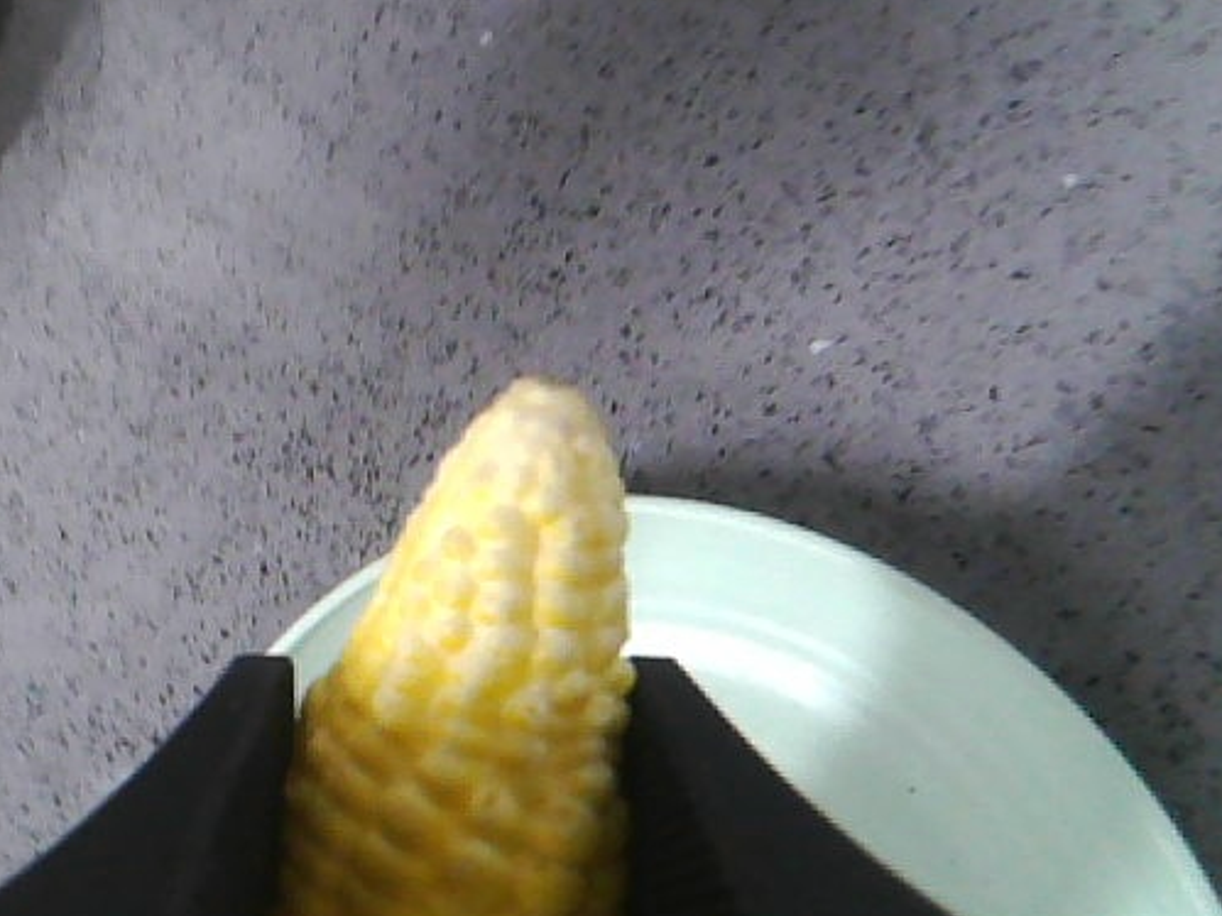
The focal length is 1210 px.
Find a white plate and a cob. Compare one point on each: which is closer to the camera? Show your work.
White plate: at (936, 745), depth ≈ 19.2 cm
Cob: at (451, 875), depth ≈ 10.5 cm
Depths: 10.5 < 19.2
Closer to the camera: cob
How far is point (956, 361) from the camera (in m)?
0.218
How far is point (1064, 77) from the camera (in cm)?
22.3
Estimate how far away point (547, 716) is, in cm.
10.7
